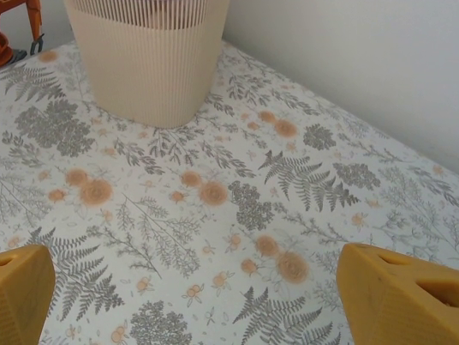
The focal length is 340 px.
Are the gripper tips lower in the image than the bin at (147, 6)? Yes.
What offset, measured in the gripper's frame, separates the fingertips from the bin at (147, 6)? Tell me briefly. Roughly 5.7 cm left, 3.5 cm up and 37.0 cm forward.
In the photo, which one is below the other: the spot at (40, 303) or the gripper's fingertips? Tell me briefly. The spot at (40, 303) appears below the gripper's fingertips in the photo.
